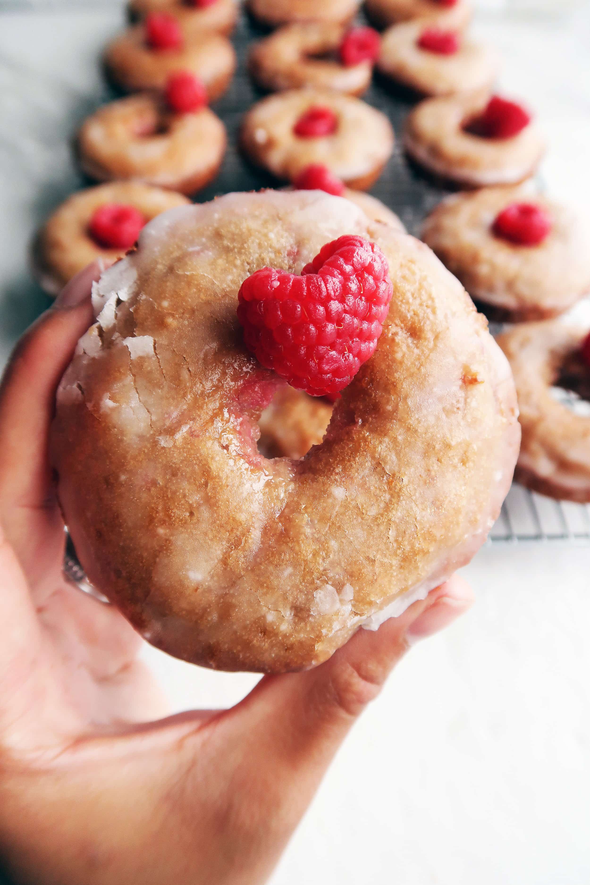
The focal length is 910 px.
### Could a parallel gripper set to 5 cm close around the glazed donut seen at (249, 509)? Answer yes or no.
No

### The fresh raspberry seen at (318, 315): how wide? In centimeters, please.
Around 2.7 cm across.

